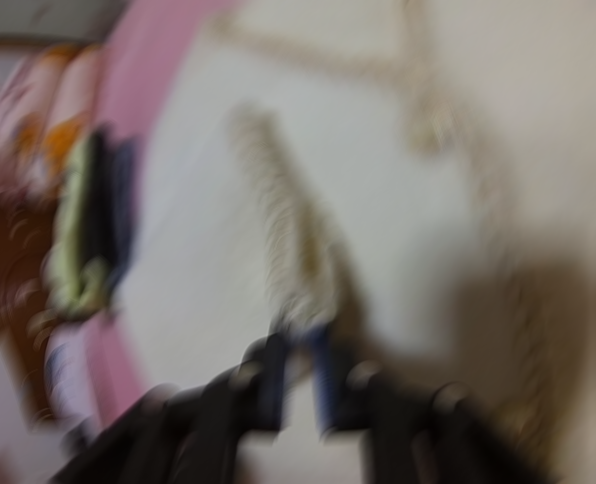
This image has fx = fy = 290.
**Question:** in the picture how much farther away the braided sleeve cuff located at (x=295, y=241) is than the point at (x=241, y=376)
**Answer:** 5.4 cm.

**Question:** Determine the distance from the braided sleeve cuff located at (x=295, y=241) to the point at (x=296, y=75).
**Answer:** 10.7 cm.

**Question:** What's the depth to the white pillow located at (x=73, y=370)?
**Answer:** 64.7 cm.

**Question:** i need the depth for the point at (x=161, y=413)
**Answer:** 6.1 cm.

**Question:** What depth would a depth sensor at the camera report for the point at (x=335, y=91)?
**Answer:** 13.9 cm.

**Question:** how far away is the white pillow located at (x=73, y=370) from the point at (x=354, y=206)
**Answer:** 102.4 cm.

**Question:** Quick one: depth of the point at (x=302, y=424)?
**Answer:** 16.2 cm.

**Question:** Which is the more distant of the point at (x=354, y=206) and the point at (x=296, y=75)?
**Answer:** The point at (x=296, y=75).

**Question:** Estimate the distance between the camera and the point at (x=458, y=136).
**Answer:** 10.1 cm.

